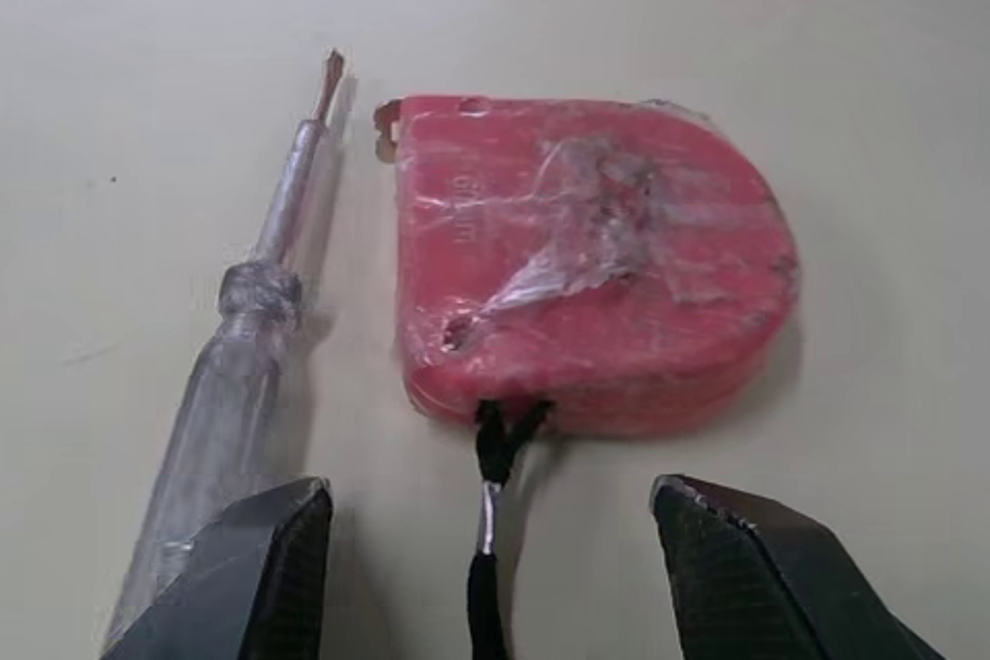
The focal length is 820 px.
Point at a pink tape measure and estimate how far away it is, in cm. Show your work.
Position in the image: (597, 279)
Edge pixels: (397, 267), (799, 267)
Size in the image = 799 - 397 = 402 px
Real size: about 5.8 cm
Depth = focal length * real size / size in the image = 820 * 5.8 / 402 = 11.8 cm
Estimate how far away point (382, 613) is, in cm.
10.0
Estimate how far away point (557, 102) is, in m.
0.14
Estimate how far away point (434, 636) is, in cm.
9.8
